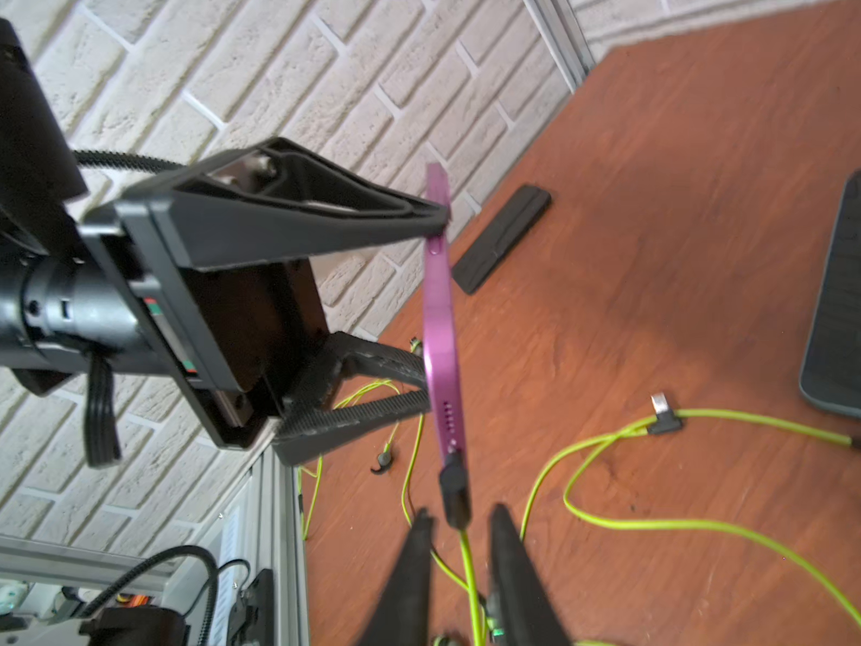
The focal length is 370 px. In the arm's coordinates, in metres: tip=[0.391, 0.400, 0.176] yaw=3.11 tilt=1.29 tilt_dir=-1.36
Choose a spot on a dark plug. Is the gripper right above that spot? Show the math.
Dark plug: at (453, 491)
Where the gripper would land: (664, 601)
Gap right in the image: about -0.001 m
Gap up in the image: about 0.008 m
Image right, in the arm's axes = (cos(yaw), sin(yaw)) = (cos(3.11), sin(3.11)) = (-1.000, 0.032)
Image up, in the arm's axes = (-sin(yaw), cos(yaw)) = (-0.032, -1.000)
Move = gap right * image right + gap up * image up = -0.001 * (-1.000, 0.032) + 0.008 * (-0.032, -1.000) = (0.001, -0.008) m
Target = tip + move = (0.391, 0.400) + (0.001, -0.008) = (0.392, 0.392) m
Length of the move = sqrt(0.001^2 + (-0.008)^2) = 0.008 m
Lined up (within 0.02 m)? 0.008 < 0.02, so yes
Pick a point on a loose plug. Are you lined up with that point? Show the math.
Loose plug: at (662, 417)
Where the gripper would land: (664, 601)
Gap right in the image: about 0.029 m
Gap up in the image: about 0.082 m
Image right, in the arm's axes = (cos(yaw), sin(yaw)) = (cos(3.11), sin(3.11)) = (-1.000, 0.032)
Image up, in the arm's axes = (-sin(yaw), cos(yaw)) = (-0.032, -1.000)
Move = gap right * image right + gap up * image up = 0.029 * (-1.000, 0.032) + 0.082 * (-0.032, -1.000) = (-0.032, -0.081) m
Target = tip + move = (0.391, 0.400) + (-0.032, -0.081) = (0.359, 0.319) m
Length of the move = sqrt((-0.032)^2 + (-0.081)^2) = 0.087 m
Lined up (within 0.02 m)? 0.087 >= 0.02, so no
